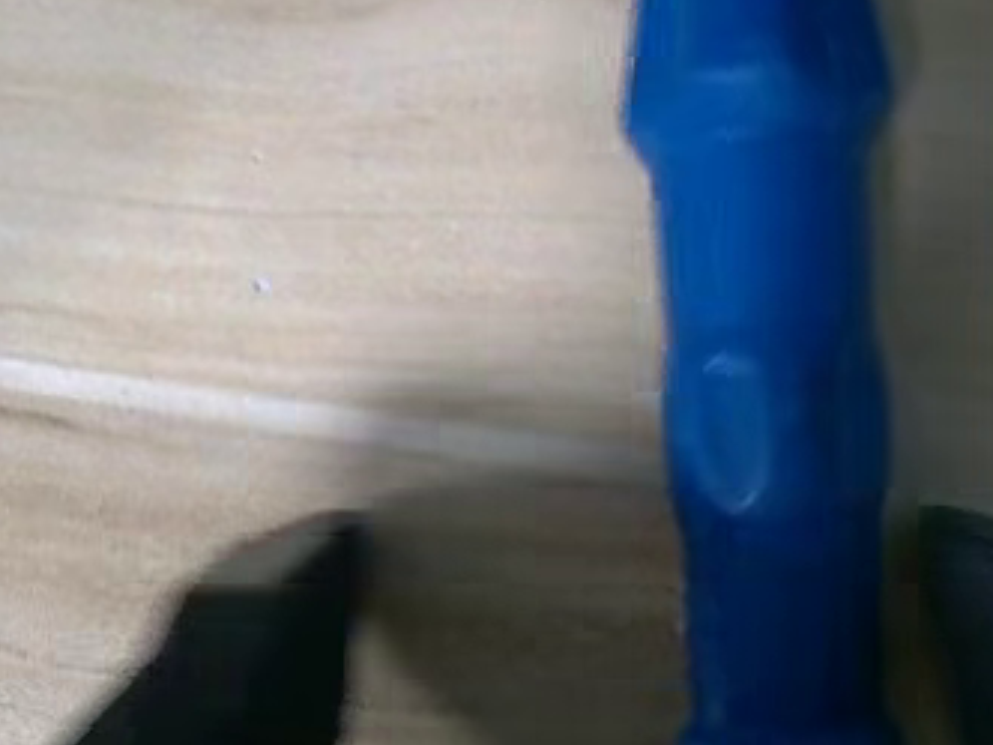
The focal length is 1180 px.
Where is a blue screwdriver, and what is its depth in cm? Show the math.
Position in the image: (758, 64)
Edges: (669, 461), (888, 457)
Apparent size = sqrt((888 - 669)^2 + (461 - 457)^2) = 219 px
Physical size ≈ 1.7 cm
Distance = focal length * physical size / apparent size = 1180 * 1.7 / 219 = 9.2 cm
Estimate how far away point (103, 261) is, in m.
0.113
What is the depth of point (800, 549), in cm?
8.8
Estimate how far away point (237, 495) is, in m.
0.108
